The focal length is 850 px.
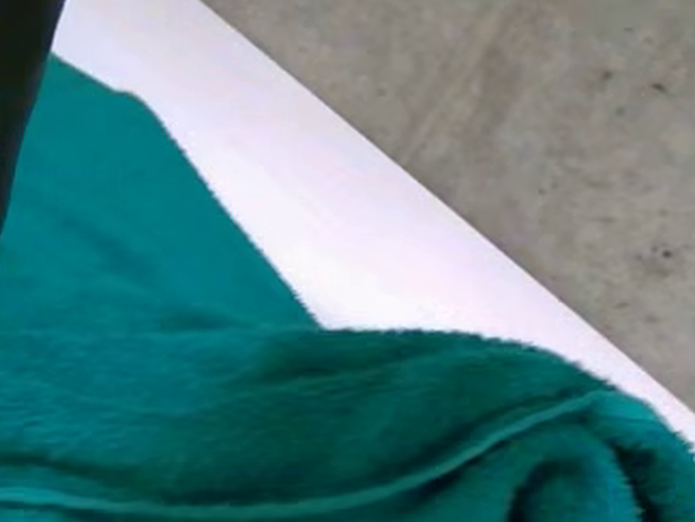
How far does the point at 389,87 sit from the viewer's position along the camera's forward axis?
27.27 inches

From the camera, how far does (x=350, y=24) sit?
70.3cm

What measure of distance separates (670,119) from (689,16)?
0.231 feet

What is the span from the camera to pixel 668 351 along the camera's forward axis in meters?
0.60

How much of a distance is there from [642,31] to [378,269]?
253mm

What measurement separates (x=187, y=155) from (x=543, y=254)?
27.6cm

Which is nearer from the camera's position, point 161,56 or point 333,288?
point 333,288

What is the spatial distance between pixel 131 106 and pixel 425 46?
240 mm

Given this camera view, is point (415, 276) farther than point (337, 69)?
No

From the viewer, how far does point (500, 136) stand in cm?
64.5

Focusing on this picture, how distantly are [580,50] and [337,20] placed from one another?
0.21m

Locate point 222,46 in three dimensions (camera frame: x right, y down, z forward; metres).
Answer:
(-0.103, -0.179, 0.719)

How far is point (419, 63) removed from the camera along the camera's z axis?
674mm

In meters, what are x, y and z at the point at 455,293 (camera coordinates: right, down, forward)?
(0.073, 0.021, 0.561)

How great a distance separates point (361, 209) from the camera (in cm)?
59.2

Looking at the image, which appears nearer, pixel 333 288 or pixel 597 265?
pixel 333 288

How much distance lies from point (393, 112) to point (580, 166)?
0.537 ft

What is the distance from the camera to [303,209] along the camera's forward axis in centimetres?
55.4

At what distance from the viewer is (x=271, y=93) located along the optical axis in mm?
688

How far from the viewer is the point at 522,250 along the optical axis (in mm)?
648

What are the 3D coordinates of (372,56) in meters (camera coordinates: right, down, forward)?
(0.021, -0.168, 0.697)
